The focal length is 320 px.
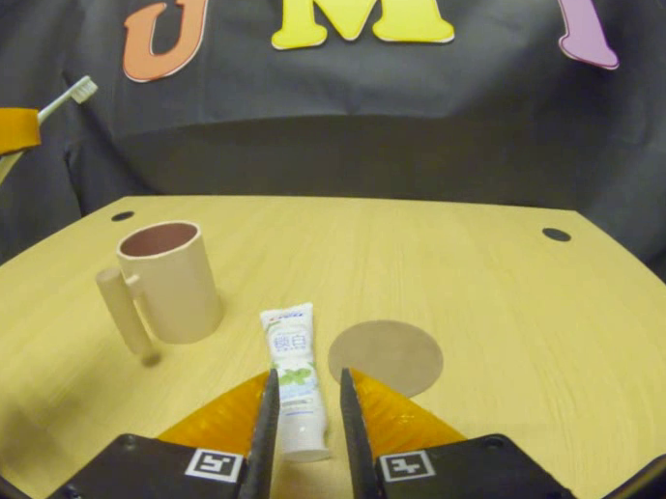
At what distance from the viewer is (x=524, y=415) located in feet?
0.53

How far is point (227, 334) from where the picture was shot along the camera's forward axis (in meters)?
0.26

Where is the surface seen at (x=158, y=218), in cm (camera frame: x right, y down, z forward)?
(-33.3, -6.5, 52.2)

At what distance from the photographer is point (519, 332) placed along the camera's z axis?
0.804 ft

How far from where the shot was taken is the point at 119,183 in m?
0.67

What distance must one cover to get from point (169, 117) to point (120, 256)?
0.54 meters

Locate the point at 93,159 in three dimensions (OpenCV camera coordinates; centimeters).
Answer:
(-68.9, -28.8, 65.4)

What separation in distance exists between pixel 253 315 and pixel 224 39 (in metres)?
0.62

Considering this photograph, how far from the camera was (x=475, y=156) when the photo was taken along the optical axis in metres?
0.49

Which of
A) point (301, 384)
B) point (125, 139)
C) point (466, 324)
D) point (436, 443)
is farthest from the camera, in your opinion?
point (125, 139)

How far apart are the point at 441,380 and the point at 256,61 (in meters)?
0.64

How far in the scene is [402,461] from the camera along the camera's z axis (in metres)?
0.06

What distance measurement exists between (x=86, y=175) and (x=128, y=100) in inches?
12.27

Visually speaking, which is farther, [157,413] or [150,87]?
[150,87]

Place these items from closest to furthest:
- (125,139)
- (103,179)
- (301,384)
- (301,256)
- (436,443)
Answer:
(436,443) → (301,384) → (301,256) → (125,139) → (103,179)

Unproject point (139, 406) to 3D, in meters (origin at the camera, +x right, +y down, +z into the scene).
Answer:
(-0.146, 0.141, 0.173)

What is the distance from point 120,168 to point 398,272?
2.470ft

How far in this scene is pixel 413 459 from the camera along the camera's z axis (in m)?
0.06

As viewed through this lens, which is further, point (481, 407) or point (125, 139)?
point (125, 139)

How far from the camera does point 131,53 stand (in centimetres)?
50.9

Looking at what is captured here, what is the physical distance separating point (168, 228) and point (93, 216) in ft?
1.72

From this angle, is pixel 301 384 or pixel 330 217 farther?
pixel 330 217

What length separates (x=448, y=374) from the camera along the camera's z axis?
0.703 feet
